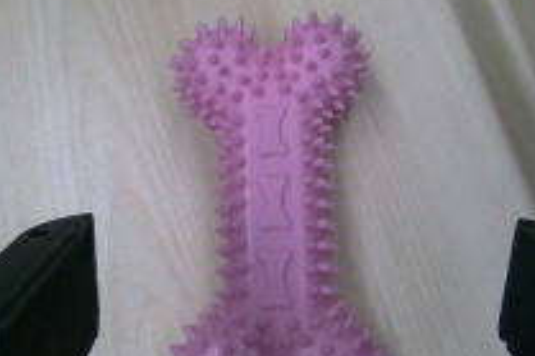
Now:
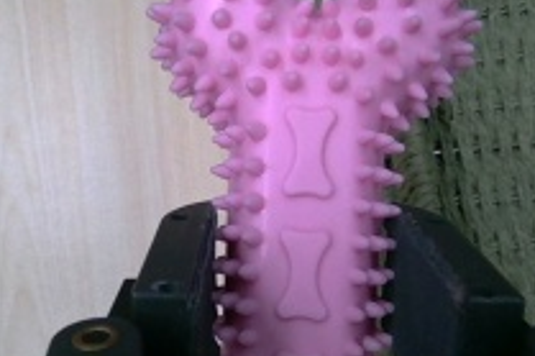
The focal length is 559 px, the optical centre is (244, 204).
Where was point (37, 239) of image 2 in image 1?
[133, 116]
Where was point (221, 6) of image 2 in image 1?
moved
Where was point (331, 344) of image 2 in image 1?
moved
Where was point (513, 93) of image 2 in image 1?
out of view
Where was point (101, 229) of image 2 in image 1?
hidden
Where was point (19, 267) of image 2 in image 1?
[112, 160]
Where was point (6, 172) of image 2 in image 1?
[72, 33]
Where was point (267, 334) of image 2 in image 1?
moved
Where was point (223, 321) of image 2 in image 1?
on the gripper
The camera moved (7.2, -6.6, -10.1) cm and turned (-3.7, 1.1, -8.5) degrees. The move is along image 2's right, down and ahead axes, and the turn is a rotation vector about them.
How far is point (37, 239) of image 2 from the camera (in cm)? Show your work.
Same point in image 1: (133, 116)
Lens distortion: small
Without the rotation = (133, 116) rotated by (3.7, -1.1, 8.5) degrees = (137, 62)
Disparity in y = 62 − 239 = -177 px
Pixels from centre = 62 − 204 = -142 px
Depth = (focal length × move down − pixels from centre × move ahead) / disparity = (559 × (-6.6) − (-142) × (-10.1)) / (-177) = (-3689.4 − 1434.2) / (-177) = -5123.6 / (-177) = 28.9 cm
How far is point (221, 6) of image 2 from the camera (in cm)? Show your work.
Same point in image 1: it moved, so can't triangulate
Depth by eye ≈ 8.0 cm
